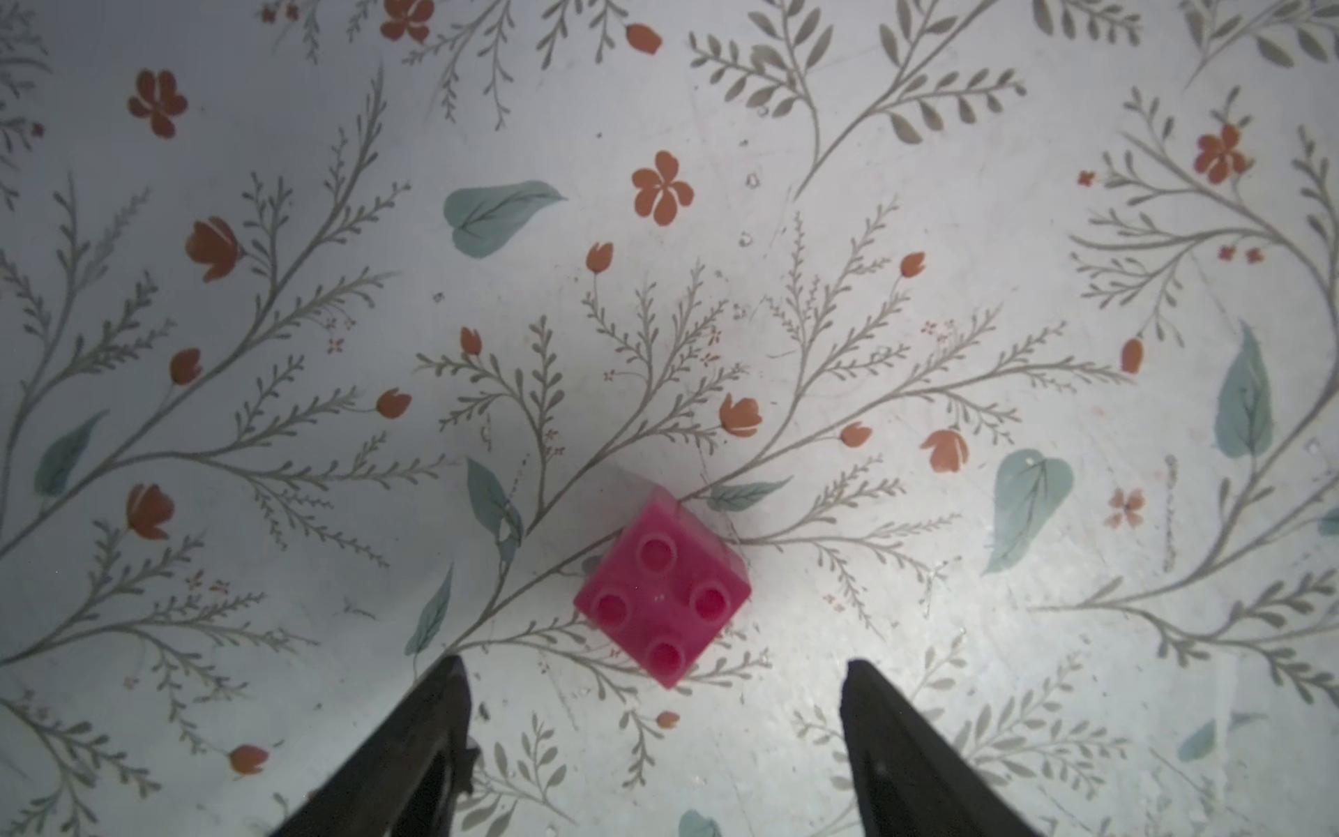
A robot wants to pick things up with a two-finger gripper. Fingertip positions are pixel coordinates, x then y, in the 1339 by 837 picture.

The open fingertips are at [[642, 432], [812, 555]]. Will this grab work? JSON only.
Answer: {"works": false, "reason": "slips"}

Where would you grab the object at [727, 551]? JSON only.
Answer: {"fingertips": [[587, 504], [743, 640]]}

